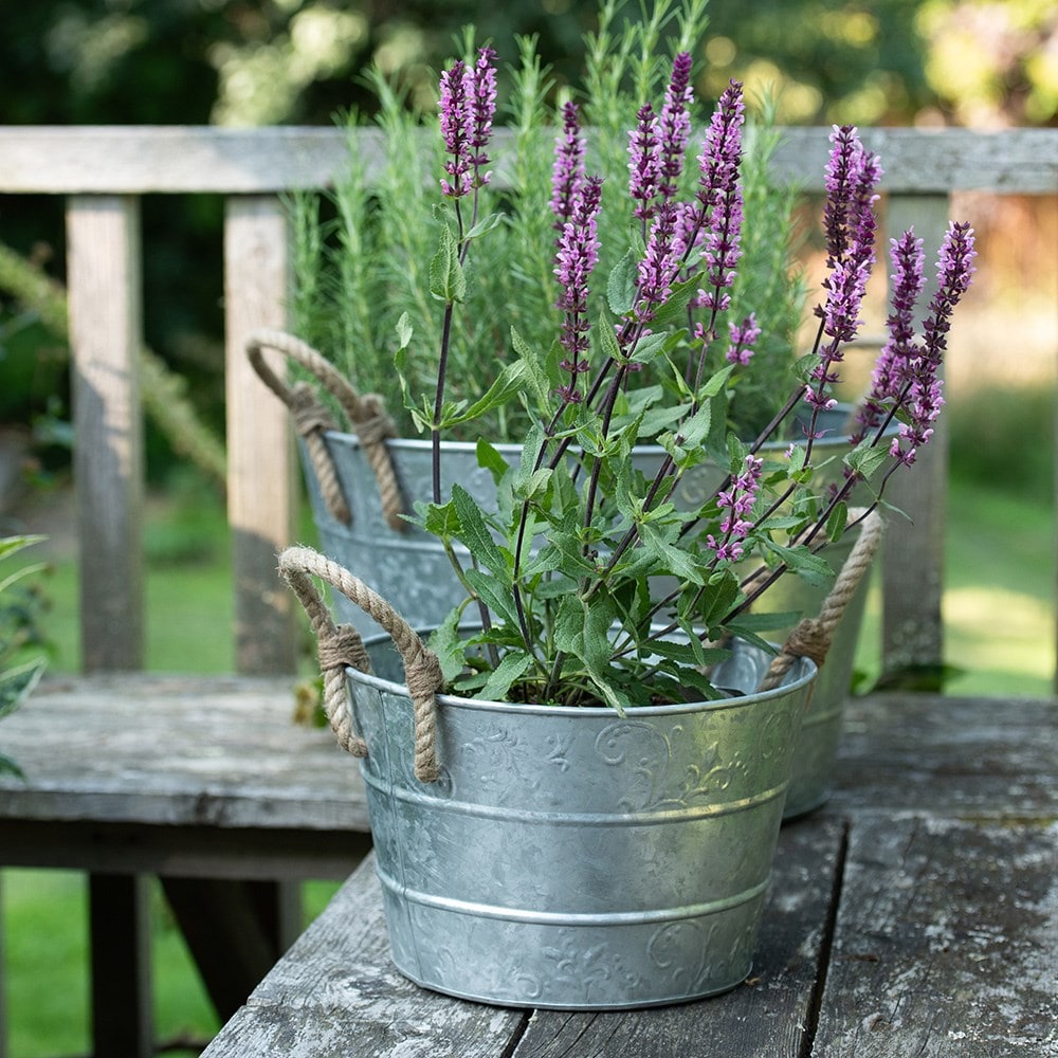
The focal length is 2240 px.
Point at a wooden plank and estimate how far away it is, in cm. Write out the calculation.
Position in the image: (915, 497)
Opposite edges: (915, 671), (924, 197)
Span in pixels = √((924 - 915)² + (671 - 197)²) = 474 px
Actual span ≈ 39.3 cm
Distance = focal length × actual span / span in pixels = 2240 × 39.3 / 474 = 185.7 cm
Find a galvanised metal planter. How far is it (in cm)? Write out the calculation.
Position in the image: (427, 575)
Opposite edges: (248, 347), (851, 659)
Span in pixels = √((851 - 248)² + (659 - 347)²) = 679 px
Actual span ≈ 44.4 cm
Distance = focal length × actual span / span in pixels = 2240 × 44.4 / 679 = 146.5 cm
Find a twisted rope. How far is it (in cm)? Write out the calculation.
Position in the image: (356, 655)
Opposite edges: (294, 547), (438, 776)
Span in pixels = √((438 - 294)² + (776 - 547)²) = 271 px
Actual span ≈ 13.9 cm
Distance = focal length × actual span / span in pixels = 2240 × 13.9 / 271 = 114.9 cm
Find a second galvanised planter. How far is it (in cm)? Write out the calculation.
Position in the image: (572, 836)
Opposite edges: (369, 802), (767, 865)
Span in pixels = √((767 - 369)² + (865 - 802)²) = 403 px
Actual span ≈ 21.1 cm
Distance = focal length × actual span / span in pixels = 2240 × 21.1 / 403 = 117.3 cm
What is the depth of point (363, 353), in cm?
151.8
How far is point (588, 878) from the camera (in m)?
1.158
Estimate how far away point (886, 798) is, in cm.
153.3
